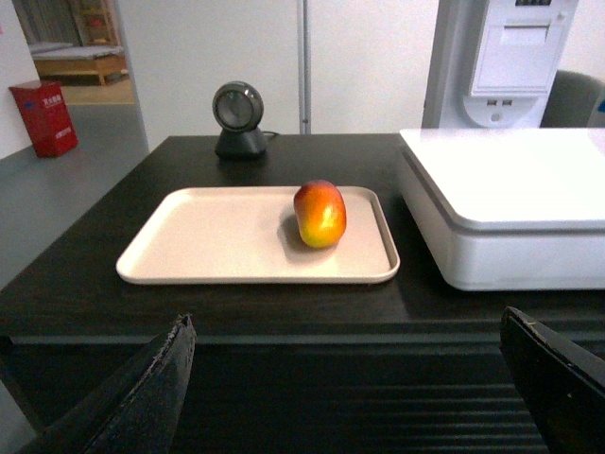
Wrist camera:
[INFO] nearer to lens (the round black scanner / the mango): The mango
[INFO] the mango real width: 5.6 cm
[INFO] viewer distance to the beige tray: 45.3 cm
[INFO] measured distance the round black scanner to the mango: 36.7 cm
